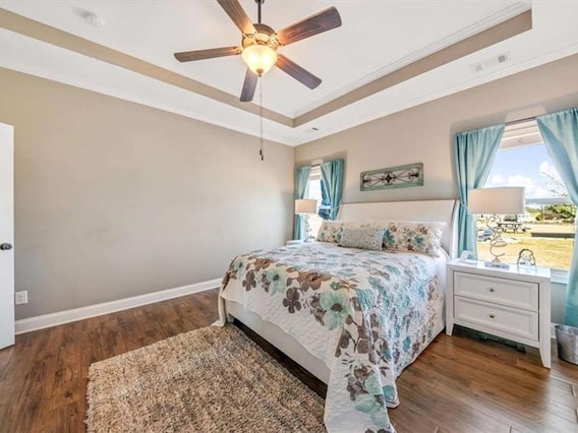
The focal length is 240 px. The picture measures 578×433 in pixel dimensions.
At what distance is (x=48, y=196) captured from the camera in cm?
253

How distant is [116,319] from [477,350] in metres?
3.70

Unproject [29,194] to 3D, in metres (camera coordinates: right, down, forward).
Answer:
(-2.70, -0.23, 2.43)

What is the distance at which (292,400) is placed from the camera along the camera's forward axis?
1535 millimetres

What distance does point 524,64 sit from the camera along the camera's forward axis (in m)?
2.41

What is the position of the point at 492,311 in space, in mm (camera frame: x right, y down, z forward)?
(1797, 844, 2134)

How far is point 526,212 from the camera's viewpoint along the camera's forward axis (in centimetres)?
256

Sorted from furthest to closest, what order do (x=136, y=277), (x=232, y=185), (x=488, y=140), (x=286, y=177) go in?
(x=286, y=177)
(x=232, y=185)
(x=136, y=277)
(x=488, y=140)

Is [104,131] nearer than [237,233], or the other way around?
[104,131]

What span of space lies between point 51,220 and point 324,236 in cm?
325

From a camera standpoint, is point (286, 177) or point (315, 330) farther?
point (286, 177)

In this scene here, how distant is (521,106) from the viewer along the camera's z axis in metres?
2.46

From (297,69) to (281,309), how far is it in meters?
2.03

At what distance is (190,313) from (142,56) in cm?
302

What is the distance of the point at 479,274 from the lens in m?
2.20

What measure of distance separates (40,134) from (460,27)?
4350mm

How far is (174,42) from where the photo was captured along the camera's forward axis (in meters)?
2.44

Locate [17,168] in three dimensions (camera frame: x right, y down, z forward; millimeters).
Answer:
(-2760, -491, 2374)

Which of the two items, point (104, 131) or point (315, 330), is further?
point (104, 131)

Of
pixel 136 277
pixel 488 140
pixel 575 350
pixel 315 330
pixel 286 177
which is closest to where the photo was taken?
pixel 315 330

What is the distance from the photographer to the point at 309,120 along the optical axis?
3984mm

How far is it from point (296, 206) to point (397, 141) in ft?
6.29

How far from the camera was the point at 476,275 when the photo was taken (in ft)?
7.28
